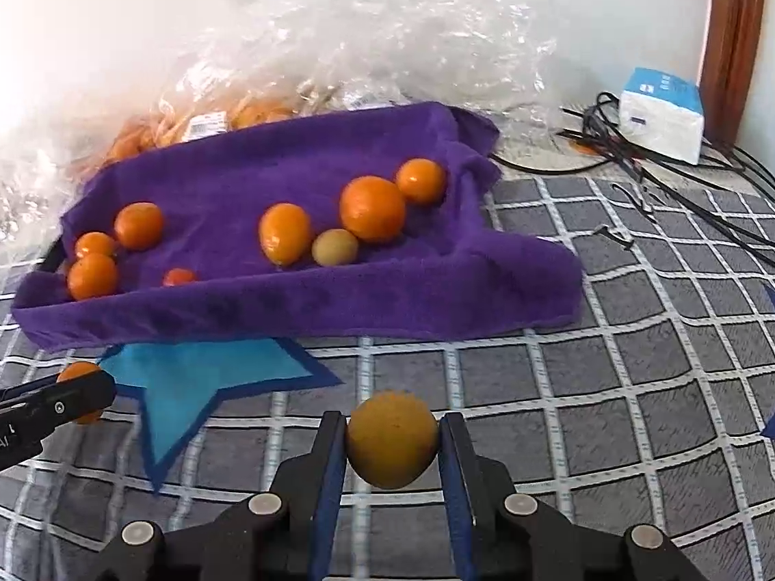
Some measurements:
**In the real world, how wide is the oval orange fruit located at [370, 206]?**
3.9 centimetres

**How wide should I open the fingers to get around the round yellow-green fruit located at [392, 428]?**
2.6 centimetres

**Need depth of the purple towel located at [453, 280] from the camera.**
20.0 centimetres

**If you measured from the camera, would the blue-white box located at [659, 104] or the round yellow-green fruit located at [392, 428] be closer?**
the round yellow-green fruit

